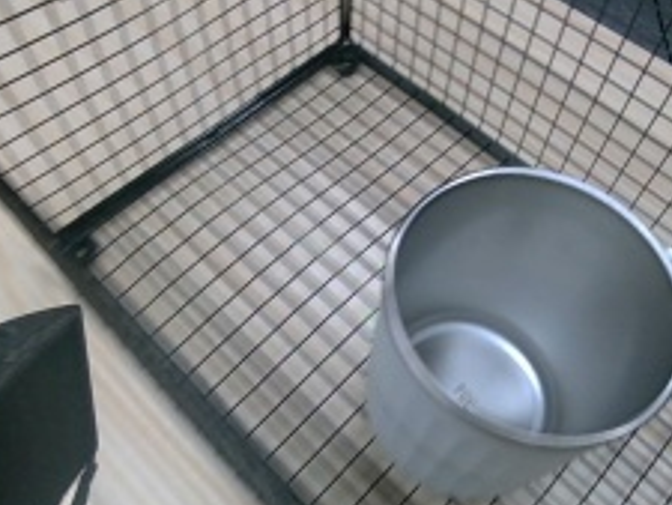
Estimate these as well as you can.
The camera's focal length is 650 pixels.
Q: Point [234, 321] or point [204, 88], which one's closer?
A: Point [234, 321]
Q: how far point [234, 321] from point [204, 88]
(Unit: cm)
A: 14.6 centimetres
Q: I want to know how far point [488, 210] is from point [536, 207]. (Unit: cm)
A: 1.5 centimetres
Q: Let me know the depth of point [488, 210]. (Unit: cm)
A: 21.4 centimetres
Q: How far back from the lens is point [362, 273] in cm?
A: 31.0 centimetres
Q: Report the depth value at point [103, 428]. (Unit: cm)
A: 27.3 centimetres
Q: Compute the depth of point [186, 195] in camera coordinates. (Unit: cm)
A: 33.4 centimetres
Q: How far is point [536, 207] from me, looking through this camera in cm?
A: 21.0 centimetres
